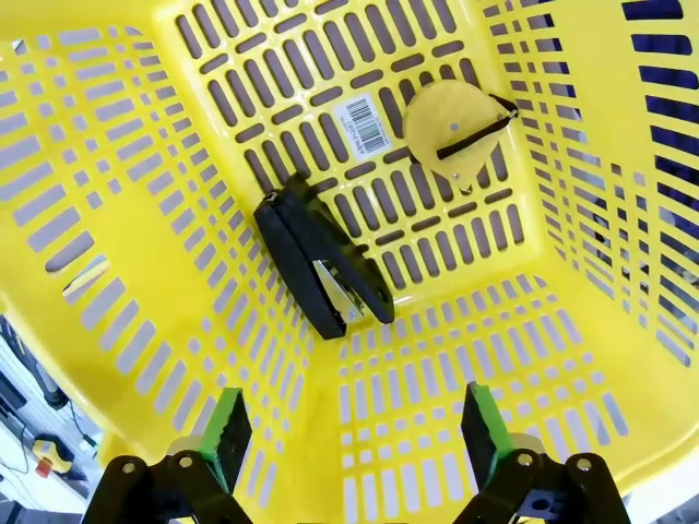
Query: How long would a straight line from the black stapler seen at (322,268) to point (472,371) be?
A) 5 cm
B) 3 cm
C) 12 cm
D) 1 cm
Result: C) 12 cm
Query: depth of the basket floor seen at (437,361)
A) 15 cm
B) 43 cm
C) 25 cm
Result: C) 25 cm
Query: Estimate the depth separation of the black stapler seen at (322,268) relative to the round yellow tape measure seen at (453,133).
A) 1 cm
B) 3 cm
C) 5 cm
Result: C) 5 cm
Query: Give me the range from the camera to point (347,408).
A) 25 cm
B) 13 cm
Result: A) 25 cm
Query: what depth is point (472,371) at
A) 12 cm
B) 3 cm
C) 6 cm
D) 24 cm
Result: D) 24 cm
Query: What is the depth value of point (109,483)?
A) 4 cm
B) 8 cm
Result: B) 8 cm
Query: Looking at this photo, what's the depth of point (144,397)?
A) 14 cm
B) 29 cm
C) 7 cm
D) 61 cm
Result: A) 14 cm
